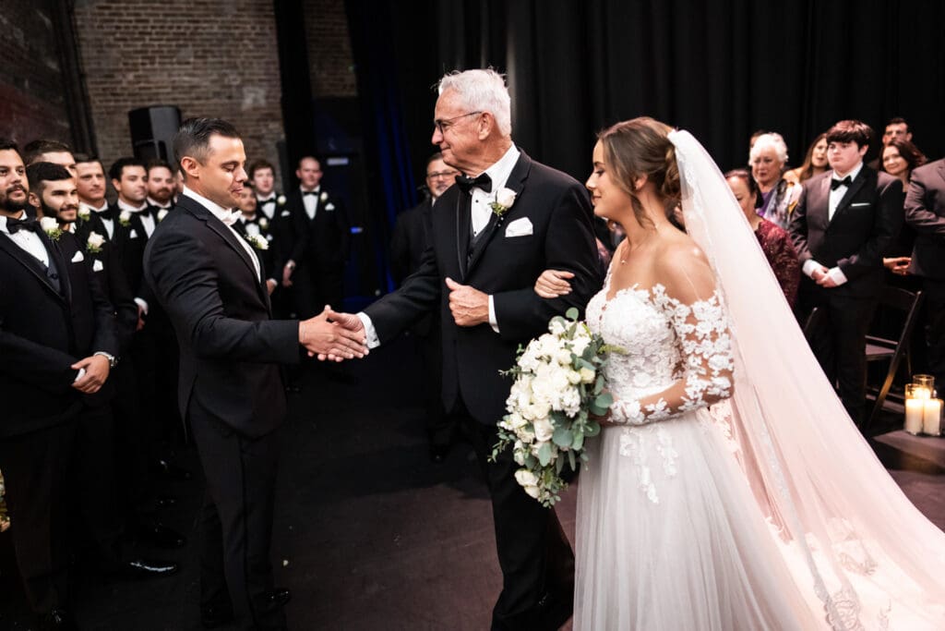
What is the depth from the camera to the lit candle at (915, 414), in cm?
400.8
